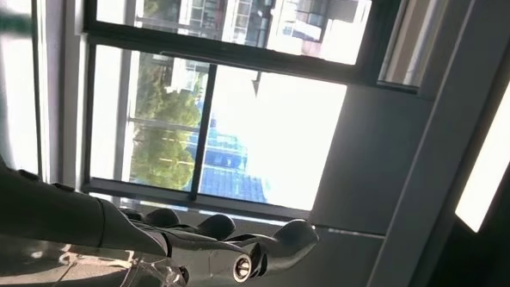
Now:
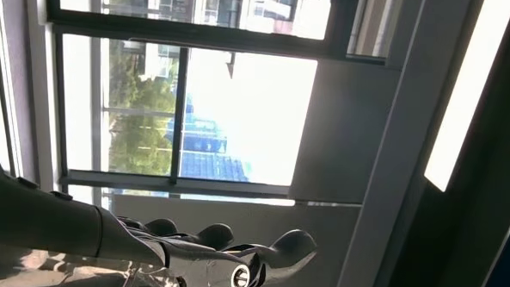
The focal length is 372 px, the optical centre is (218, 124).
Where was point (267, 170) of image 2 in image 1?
[287, 191]
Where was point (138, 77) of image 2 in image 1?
[164, 88]
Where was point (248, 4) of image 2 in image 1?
[278, 23]
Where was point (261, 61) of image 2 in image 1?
[287, 82]
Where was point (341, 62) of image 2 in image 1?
[371, 88]
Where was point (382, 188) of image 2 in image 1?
[406, 220]
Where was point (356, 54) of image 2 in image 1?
[386, 81]
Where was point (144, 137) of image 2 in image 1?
[166, 148]
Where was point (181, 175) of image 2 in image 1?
[200, 191]
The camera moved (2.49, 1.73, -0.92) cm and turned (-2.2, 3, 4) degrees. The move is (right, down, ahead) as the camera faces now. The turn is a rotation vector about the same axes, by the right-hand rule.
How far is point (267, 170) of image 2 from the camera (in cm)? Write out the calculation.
In image 1: (287, 191)
Lens distortion: small
With the camera's turn undone = (287, 191) rotated by (2.2, -3, -4) degrees = (271, 172)
Shift in x = 271 - 267 = 4 px, too small to triangulate
Estimated depth: about 244.1 cm
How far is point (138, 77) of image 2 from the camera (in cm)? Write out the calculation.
In image 1: (164, 88)
Lens distortion: small
With the camera's turn undone = (164, 88) rotated by (2.2, -3, -4) degrees = (141, 78)
Shift in x = 141 - 138 = 3 px, too small to triangulate
Estimated depth: about 224.4 cm
